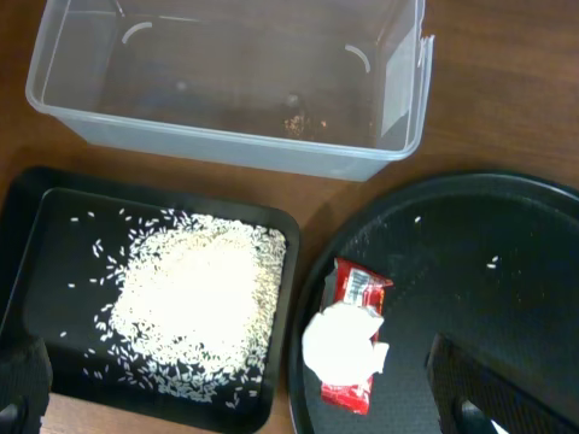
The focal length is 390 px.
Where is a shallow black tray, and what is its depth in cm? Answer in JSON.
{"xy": [25, 303], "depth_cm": 37.3}
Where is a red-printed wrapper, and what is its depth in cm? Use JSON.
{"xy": [355, 287], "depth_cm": 32.7}
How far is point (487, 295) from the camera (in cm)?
36.0
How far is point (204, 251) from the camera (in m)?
0.376
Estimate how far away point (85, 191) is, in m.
0.391
